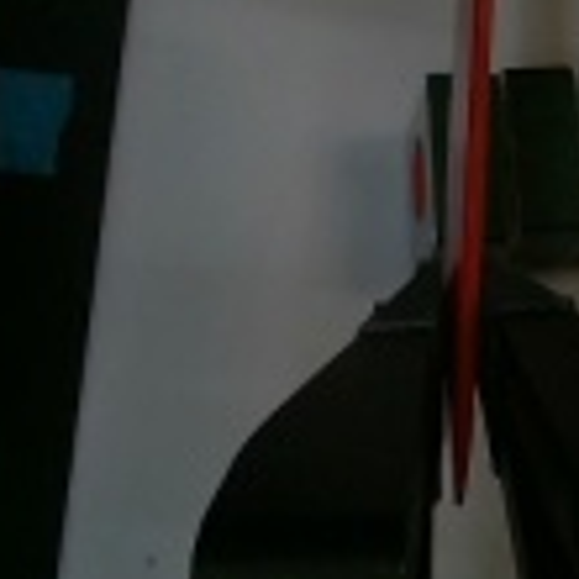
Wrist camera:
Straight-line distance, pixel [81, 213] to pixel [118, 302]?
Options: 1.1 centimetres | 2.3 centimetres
2.3 centimetres
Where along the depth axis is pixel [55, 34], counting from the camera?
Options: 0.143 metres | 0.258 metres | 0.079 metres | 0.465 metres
0.258 metres
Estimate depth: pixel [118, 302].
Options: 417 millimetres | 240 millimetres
240 millimetres
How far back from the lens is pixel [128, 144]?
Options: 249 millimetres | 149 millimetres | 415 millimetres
249 millimetres
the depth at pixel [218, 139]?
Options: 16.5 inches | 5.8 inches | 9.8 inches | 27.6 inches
9.8 inches
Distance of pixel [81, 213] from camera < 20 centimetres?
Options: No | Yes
No
